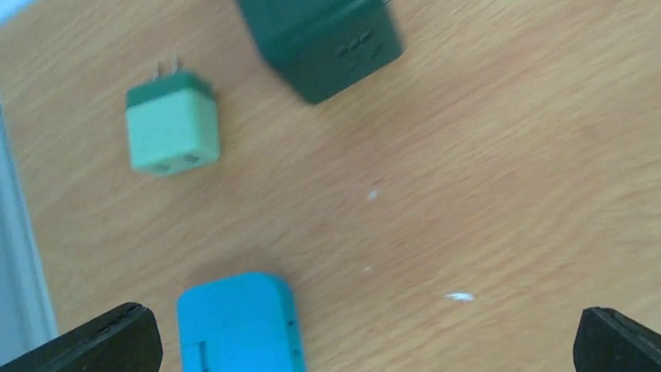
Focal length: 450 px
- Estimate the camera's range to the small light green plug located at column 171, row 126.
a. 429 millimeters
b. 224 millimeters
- b. 224 millimeters
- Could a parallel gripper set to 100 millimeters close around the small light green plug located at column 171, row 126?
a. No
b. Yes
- b. Yes
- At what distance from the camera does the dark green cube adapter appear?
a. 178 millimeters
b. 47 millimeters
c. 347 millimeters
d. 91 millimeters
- a. 178 millimeters
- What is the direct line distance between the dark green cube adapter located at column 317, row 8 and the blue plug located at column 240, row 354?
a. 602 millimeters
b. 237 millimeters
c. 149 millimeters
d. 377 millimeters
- c. 149 millimeters
